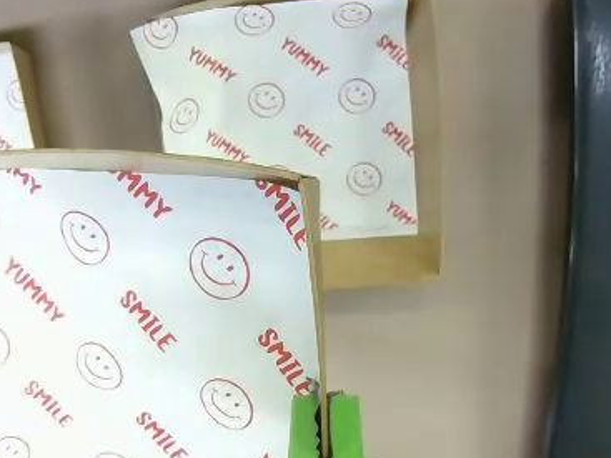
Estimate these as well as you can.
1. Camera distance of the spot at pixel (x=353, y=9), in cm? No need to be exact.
Roughly 27 centimeters from the viewpoint.
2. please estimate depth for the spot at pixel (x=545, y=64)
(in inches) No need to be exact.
Roughly 11 inches from the viewpoint.
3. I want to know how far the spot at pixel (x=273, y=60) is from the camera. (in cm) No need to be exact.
Around 28 centimeters.
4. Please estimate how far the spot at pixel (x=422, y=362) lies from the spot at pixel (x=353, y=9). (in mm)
Best guess: 207 millimeters.
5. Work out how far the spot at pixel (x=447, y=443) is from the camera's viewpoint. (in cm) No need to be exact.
38 centimeters from the camera.
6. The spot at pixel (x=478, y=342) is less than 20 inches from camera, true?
yes
